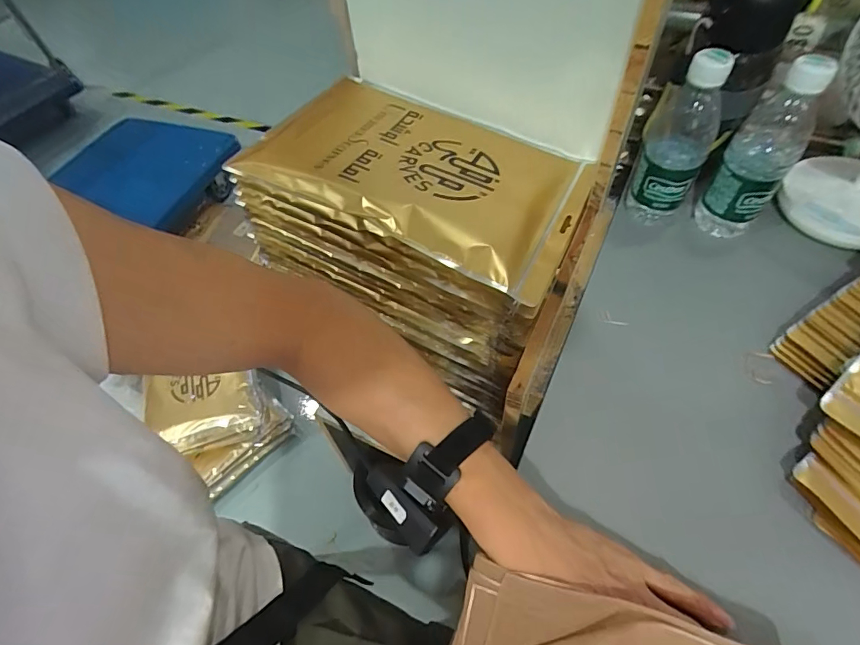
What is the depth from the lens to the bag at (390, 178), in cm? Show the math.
Edge pixels: (233, 157), (543, 291)
Physical size across the view ≈ 38.0 cm
Apparent size = √((543 - 233)² + (291 - 157)²) = 338 px
Focal length ≈ 460 px
Distance = focal length · physical size / apparent size = 460 · 38.0 / 338 = 51.7 cm
